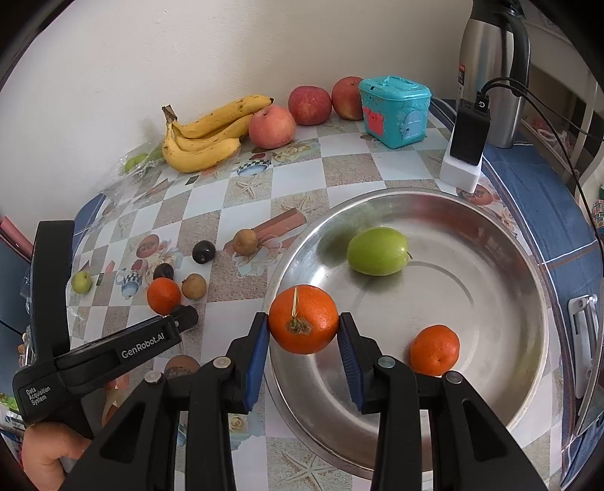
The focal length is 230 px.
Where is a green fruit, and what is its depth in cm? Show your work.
Position in the image: (378, 251)
Edge pixels: (373, 228), (380, 275)
Size in the image = sqrt((380 - 373)^2 + (275 - 228)^2) = 48 px
True size: about 3.8 cm
Depth = focal length * true size / size in the image = 230 * 3.8 / 48 = 18.2 cm
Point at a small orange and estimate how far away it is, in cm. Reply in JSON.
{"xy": [435, 348], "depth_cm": 12.4}
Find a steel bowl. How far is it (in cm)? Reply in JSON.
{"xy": [468, 278], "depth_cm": 16.7}
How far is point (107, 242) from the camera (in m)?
0.33
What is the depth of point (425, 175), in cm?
23.7
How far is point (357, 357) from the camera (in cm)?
8.3
